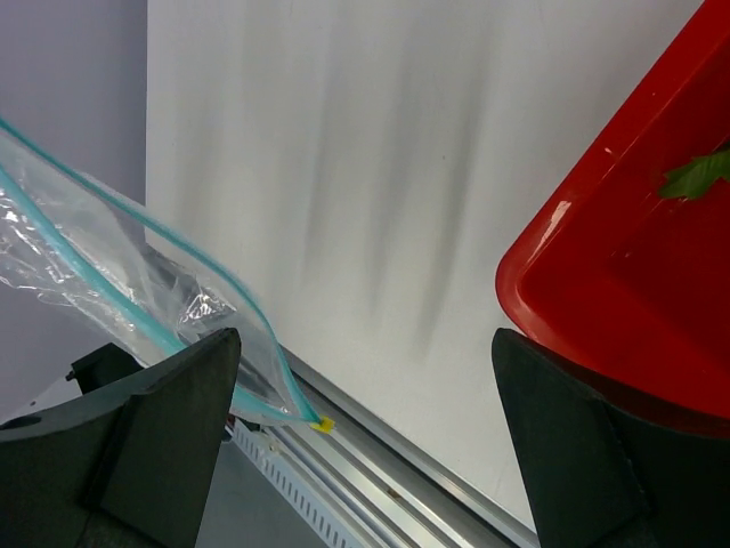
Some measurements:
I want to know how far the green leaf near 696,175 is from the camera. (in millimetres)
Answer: 188 mm.
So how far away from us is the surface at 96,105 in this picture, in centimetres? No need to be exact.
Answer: 64 cm.
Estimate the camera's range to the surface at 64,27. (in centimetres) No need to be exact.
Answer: 59 cm.
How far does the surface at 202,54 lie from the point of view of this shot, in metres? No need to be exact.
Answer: 0.51 m.
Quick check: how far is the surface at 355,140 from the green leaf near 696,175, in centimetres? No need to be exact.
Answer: 23 cm.
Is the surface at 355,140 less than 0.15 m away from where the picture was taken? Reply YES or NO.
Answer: NO.
